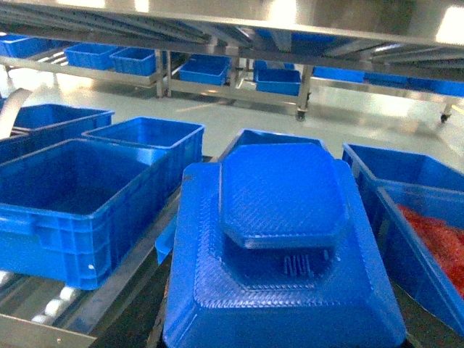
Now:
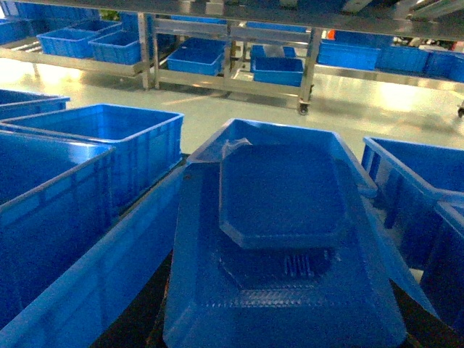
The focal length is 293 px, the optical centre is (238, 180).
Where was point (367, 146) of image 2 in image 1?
[345, 151]
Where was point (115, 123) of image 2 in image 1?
[150, 131]
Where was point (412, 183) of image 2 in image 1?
[366, 176]
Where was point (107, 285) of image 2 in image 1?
hidden
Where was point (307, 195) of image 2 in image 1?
on the gripper
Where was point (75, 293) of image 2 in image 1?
hidden
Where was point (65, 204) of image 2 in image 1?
[147, 187]
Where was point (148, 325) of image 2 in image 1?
on the gripper
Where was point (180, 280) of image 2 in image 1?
on the gripper
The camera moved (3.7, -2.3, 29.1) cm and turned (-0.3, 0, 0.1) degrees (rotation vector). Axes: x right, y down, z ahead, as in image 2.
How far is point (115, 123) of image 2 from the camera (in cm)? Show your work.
Same point in image 1: (150, 131)
Lens distortion: small
Without the rotation = (150, 131) rotated by (0.3, 0, -0.1) degrees = (150, 130)
Parallax in x = 150 - 115 = 35 px
Pixels from centre = 150 - 238 = -88 px
Depth = (focal length * move right - pixels from centre * move ahead) / parallax = (293 * 3.7 - (-88) * 29.1) / 35 = (1084.1 - (-2560.8)) / 35 = 3644.9 / 35 = 104.1 cm
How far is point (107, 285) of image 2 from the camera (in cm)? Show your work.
Same point in image 1: hidden, so can't triangulate
Estimated depth ~ 29.7 cm
